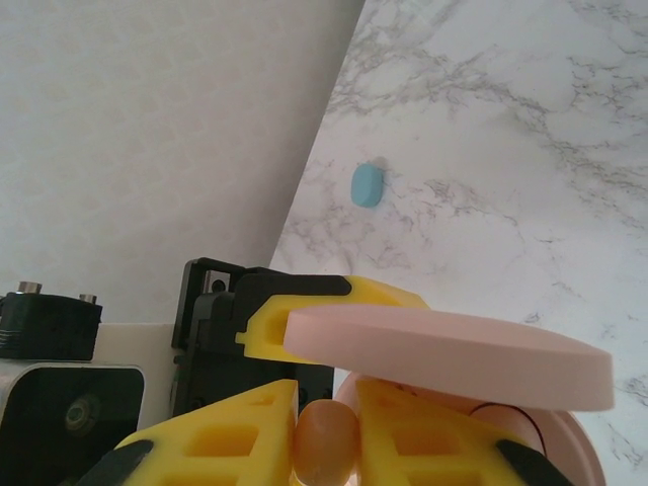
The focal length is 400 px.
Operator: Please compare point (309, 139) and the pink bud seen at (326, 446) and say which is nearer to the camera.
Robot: The pink bud seen at (326, 446)
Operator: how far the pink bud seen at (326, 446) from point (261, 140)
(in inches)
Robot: 27.2 inches
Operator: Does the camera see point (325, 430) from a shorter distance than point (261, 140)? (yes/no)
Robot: Yes
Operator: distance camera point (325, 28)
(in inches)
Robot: 28.7 inches
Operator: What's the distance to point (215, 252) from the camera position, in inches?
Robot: 28.8 inches
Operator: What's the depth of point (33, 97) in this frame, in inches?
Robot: 20.4 inches
